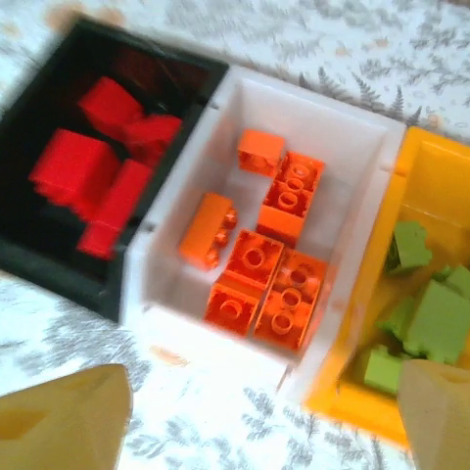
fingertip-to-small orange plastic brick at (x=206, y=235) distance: 172 millimetres
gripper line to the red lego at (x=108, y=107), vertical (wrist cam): up by 37 millimetres
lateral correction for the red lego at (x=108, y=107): left
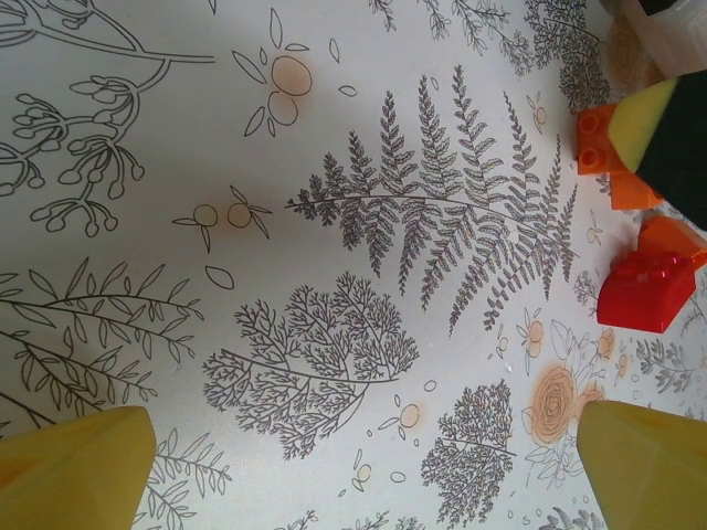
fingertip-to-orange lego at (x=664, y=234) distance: 248 millimetres
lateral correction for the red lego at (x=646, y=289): right
